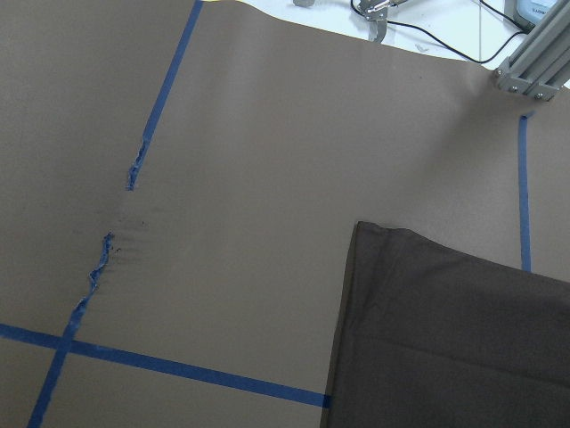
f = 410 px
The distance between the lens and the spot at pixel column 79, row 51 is 44.5 cm.
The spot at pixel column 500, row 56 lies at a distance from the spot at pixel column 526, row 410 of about 53.7 cm.
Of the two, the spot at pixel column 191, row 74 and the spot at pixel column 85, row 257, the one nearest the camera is the spot at pixel column 85, row 257.
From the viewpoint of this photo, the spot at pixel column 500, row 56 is 66.0 cm away.
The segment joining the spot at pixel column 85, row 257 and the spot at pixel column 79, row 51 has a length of 23.3 cm.
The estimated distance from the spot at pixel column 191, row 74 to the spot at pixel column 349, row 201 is 22.0 cm.
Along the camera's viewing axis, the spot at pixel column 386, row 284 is 38.5 cm out.
